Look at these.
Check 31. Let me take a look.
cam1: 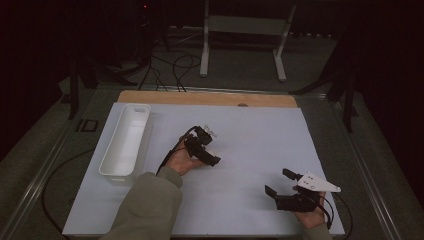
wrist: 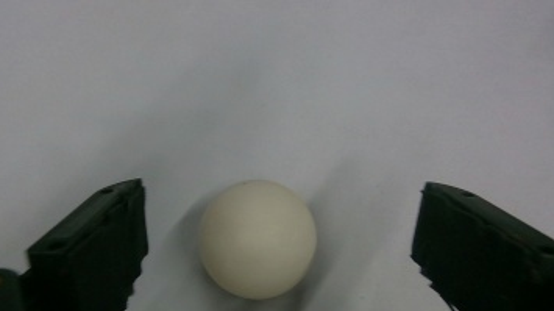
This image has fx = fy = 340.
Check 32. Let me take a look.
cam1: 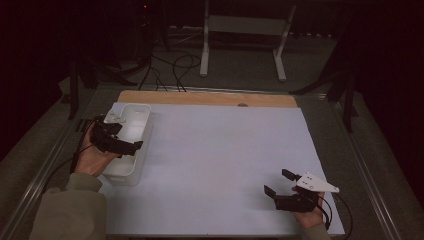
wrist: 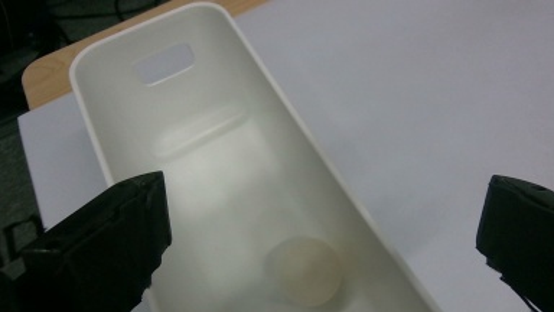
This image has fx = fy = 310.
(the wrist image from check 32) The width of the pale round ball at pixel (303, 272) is 4.5 cm.
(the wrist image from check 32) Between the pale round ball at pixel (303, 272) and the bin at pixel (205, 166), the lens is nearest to the pale round ball.
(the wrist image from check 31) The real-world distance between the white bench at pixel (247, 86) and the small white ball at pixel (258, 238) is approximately 8.2 cm.
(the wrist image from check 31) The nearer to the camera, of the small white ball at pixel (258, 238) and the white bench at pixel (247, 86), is the small white ball.
